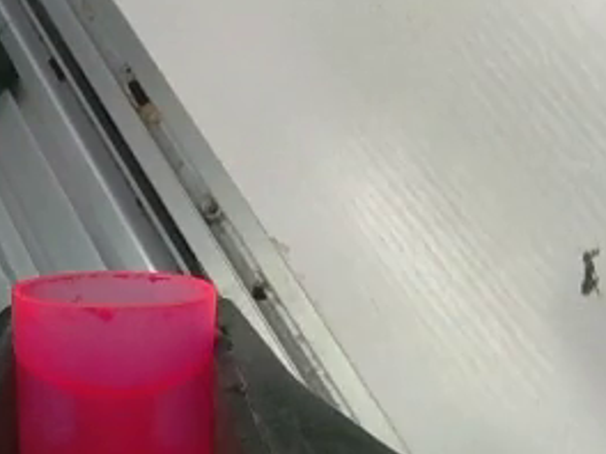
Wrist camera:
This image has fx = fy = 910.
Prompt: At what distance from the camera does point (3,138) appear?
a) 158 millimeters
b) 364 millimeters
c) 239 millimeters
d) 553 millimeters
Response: b

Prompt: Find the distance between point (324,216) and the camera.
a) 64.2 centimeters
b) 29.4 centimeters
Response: b

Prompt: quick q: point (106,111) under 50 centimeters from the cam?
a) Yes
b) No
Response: a

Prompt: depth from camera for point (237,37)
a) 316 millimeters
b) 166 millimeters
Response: a

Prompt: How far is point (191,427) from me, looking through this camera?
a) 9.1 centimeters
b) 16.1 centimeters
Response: a

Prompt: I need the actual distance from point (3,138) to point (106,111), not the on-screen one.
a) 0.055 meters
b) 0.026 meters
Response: a

